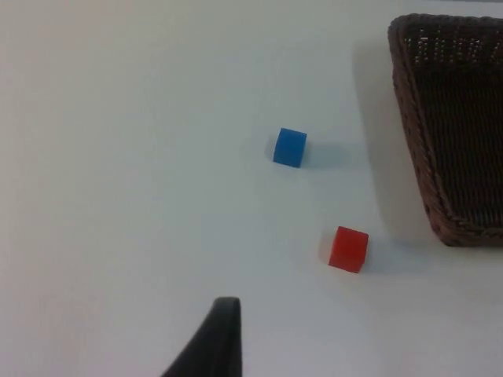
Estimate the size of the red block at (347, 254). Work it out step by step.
True size ≈ 3.8 cm
Opposite edges: (344, 269), (354, 230)
Size in the image = √((354 - 344)² + (269 - 230)²) = 40 px
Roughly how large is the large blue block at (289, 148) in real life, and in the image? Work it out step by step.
True size ≈ 3.7 cm
Opposite edges: (286, 164), (293, 130)
Size in the image = √((293 - 286)² + (164 - 130)²) = 35 px
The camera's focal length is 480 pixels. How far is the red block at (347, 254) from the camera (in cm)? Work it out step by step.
Depth = focal length × true size / size in the image = 480 × 3.8 / 40 = 45.6 cm
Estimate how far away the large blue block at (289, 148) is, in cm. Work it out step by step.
Depth = focal length × true size / size in the image = 480 × 3.7 / 35 = 50.7 cm
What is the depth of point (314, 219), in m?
0.48
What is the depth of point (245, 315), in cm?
42.6
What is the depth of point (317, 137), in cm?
54.3
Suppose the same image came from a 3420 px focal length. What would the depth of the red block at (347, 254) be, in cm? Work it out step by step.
Depth = focal length × true size / size in the image = 3420 × 3.8 / 40 = 324.9 cm
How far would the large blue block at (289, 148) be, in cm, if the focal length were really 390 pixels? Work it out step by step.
Depth = focal length × true size / size in the image = 390 × 3.7 / 35 = 41.2 cm
